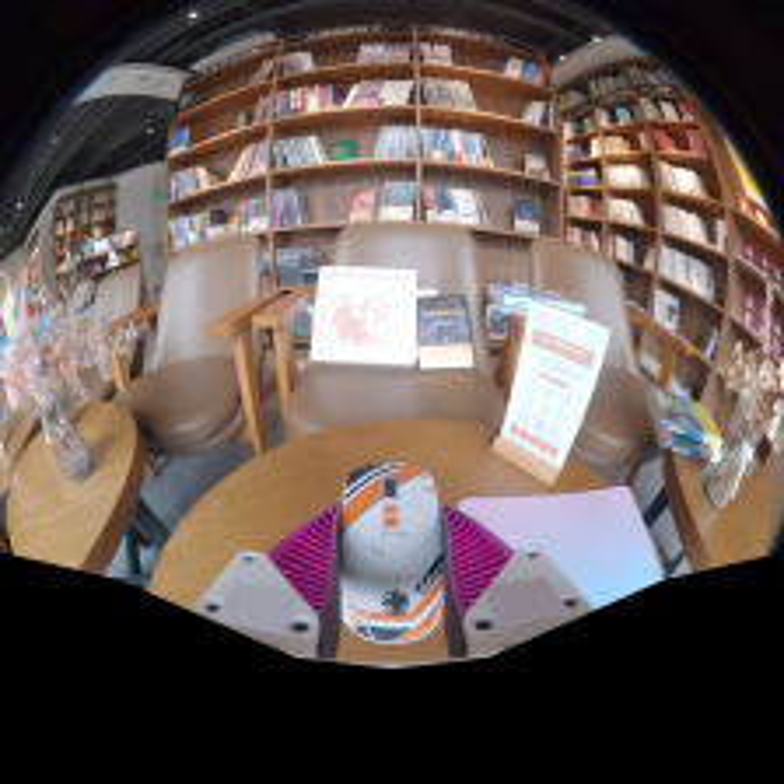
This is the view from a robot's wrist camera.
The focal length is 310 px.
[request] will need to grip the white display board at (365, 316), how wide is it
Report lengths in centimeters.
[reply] About 28.5 cm
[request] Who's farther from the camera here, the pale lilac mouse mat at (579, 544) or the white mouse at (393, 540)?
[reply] The pale lilac mouse mat
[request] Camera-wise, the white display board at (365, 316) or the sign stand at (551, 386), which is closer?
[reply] The sign stand
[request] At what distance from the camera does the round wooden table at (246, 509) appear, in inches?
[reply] About 12.3 in
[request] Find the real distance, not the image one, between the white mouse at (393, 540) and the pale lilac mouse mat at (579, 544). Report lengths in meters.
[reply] About 0.274 m
